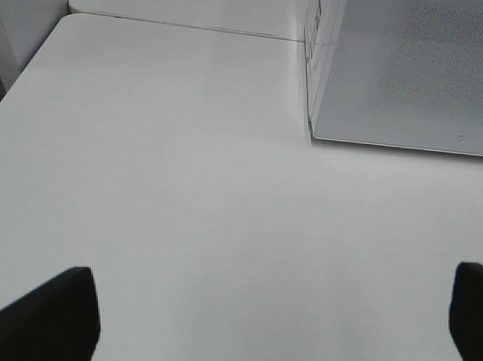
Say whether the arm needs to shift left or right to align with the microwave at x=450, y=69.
right

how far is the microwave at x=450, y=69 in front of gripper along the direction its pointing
35.7 centimetres

